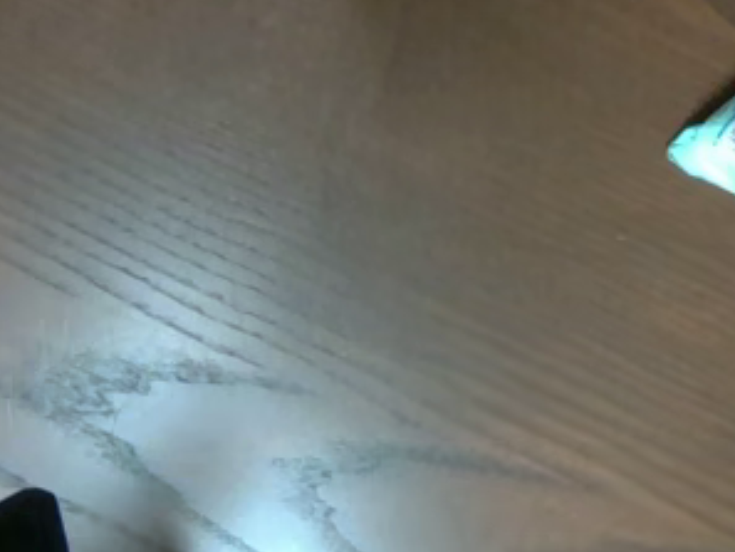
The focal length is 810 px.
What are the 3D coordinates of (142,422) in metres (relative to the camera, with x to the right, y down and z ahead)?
(-0.082, 0.054, 0.307)

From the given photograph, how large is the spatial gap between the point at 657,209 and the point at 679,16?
0.234 feet

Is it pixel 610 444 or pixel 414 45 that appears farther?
pixel 610 444

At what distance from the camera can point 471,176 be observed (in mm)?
292

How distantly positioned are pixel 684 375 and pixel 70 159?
0.24 meters

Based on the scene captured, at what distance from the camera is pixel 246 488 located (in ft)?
1.03

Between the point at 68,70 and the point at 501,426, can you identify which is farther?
the point at 501,426

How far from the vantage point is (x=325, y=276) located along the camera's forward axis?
29.8 centimetres

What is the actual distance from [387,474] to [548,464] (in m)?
0.06

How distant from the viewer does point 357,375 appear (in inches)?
12.05

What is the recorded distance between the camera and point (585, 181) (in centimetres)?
29.4

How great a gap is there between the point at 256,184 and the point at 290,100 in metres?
0.03

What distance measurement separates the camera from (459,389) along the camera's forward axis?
309mm

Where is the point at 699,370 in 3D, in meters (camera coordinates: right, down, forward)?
(0.132, 0.037, 0.311)

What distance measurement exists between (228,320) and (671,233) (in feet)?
0.56

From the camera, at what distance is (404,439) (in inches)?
12.28

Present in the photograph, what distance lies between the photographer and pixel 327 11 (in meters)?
0.28

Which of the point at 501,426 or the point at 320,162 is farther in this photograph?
the point at 501,426

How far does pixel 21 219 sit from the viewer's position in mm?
290

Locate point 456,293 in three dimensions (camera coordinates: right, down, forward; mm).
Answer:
(34, 6, 301)

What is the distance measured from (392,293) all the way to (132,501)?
126 mm
